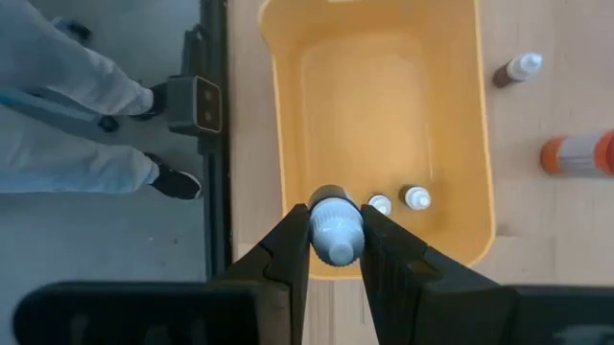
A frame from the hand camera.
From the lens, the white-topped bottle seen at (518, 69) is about 231 mm away.
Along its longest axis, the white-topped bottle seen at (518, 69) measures 42 mm.
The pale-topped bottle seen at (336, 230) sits 88 mm from the camera.
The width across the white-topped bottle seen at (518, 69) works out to 18 mm.
